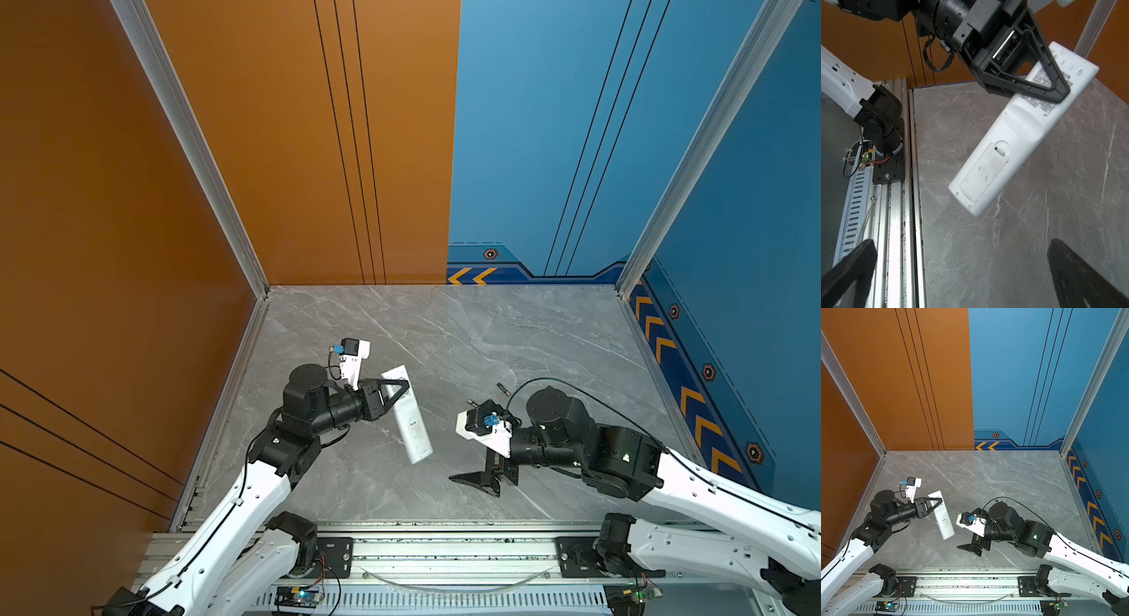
The left-right offset of the small white rectangular battery cover at column 984, row 173 with respect to the end effector is 2.2 cm to the right.
